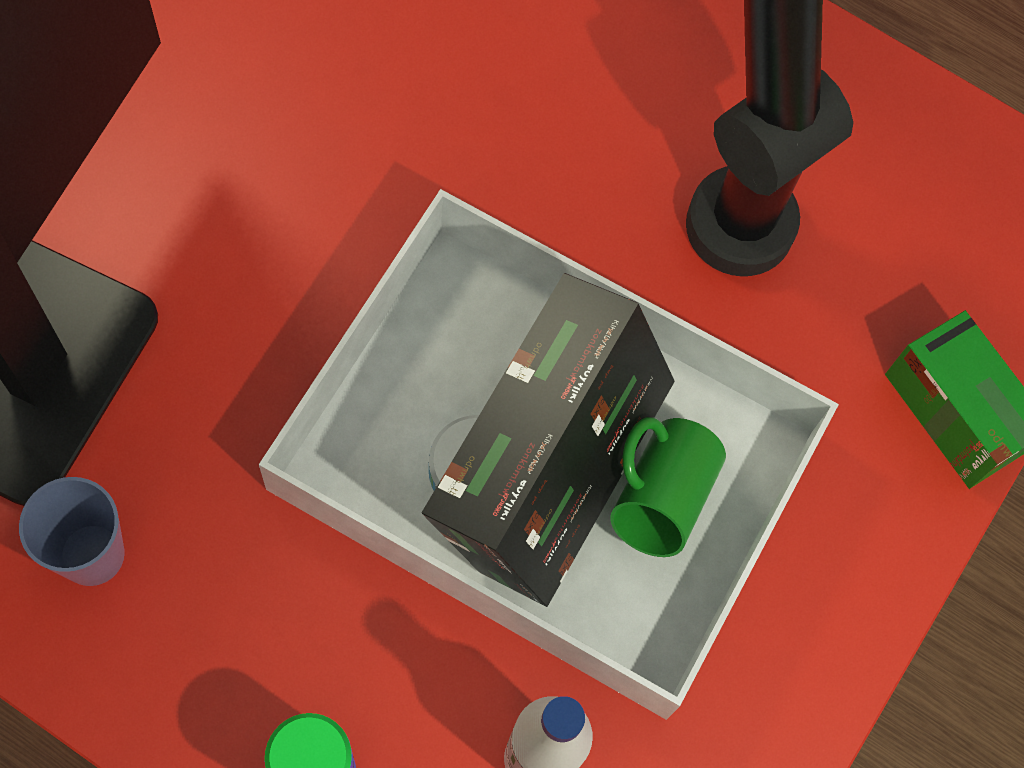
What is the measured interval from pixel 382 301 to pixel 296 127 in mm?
221

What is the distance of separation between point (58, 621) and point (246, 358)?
28.2 cm

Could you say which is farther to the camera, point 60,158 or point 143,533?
point 143,533

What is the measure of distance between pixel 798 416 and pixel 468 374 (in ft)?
0.98

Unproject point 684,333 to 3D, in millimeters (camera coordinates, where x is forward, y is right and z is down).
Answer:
(1435, 152, -45)

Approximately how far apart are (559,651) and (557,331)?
276mm

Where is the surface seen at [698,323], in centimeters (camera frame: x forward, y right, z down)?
(150.8, 17.3, -5.6)

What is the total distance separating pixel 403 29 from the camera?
159.7 cm

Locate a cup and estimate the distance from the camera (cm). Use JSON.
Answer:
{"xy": [73, 530], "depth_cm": 139.8}

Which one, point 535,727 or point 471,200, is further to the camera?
point 471,200

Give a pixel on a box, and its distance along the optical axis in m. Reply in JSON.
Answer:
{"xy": [963, 397], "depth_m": 1.414}

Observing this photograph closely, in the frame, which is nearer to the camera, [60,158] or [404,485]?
[60,158]

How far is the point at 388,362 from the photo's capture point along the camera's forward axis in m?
1.47

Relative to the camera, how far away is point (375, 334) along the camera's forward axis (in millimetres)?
1482

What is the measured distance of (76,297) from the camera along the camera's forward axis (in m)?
1.47

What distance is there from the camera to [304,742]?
4.057 ft

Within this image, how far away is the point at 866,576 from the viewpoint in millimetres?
1434

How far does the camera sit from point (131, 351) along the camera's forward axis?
145.5 cm

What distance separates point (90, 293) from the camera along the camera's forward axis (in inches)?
57.94
